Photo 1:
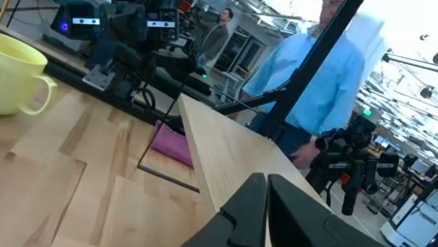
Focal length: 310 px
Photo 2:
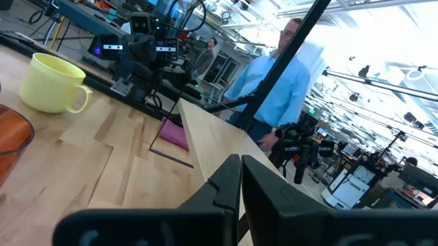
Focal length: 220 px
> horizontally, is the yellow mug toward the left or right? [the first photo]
Left
